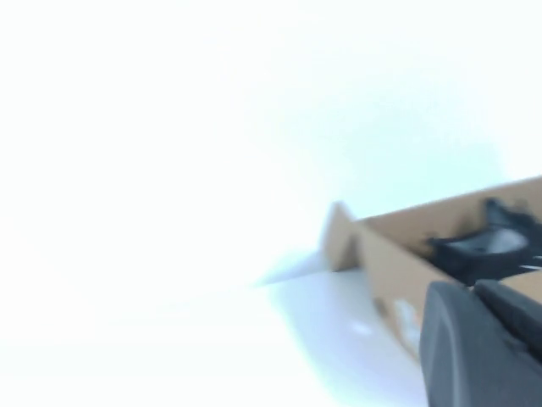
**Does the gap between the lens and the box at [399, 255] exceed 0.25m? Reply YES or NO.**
YES.

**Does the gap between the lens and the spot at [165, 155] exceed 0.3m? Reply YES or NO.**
YES.

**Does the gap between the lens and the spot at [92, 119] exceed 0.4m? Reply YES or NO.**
YES.

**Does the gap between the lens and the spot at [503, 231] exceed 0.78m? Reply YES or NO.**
NO.

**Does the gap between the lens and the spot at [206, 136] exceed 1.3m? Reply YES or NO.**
NO.

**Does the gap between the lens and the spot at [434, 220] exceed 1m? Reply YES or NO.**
NO.

